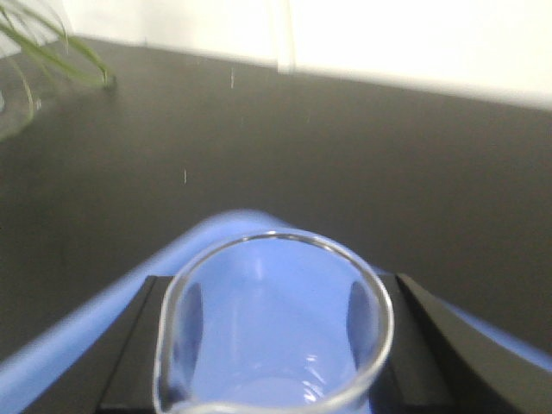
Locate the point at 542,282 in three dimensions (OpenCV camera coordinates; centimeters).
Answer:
(18.3, 6.1, 29.4)

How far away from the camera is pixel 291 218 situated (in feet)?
1.258

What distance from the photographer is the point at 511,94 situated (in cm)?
46.0

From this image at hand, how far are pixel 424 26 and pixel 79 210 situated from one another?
0.428 m

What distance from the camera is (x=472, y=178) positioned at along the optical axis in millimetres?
405

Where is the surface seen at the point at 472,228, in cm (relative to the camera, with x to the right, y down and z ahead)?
(15.9, 2.9, 34.6)

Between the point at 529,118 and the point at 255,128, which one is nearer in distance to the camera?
the point at 529,118

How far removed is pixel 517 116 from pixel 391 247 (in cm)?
25.0

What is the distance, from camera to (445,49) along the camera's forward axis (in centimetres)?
48.8

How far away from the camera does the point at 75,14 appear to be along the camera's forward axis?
1.043 metres

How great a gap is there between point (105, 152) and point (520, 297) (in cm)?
46.9

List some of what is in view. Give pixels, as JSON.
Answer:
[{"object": "small clear glass beaker", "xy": [274, 331]}]

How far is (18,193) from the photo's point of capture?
1.553 ft

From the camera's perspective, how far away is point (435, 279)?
1.006ft

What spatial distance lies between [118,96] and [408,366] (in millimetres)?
716

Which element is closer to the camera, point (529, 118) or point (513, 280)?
point (513, 280)

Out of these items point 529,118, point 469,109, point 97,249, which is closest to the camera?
point 97,249

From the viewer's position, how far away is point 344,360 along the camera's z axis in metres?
0.113
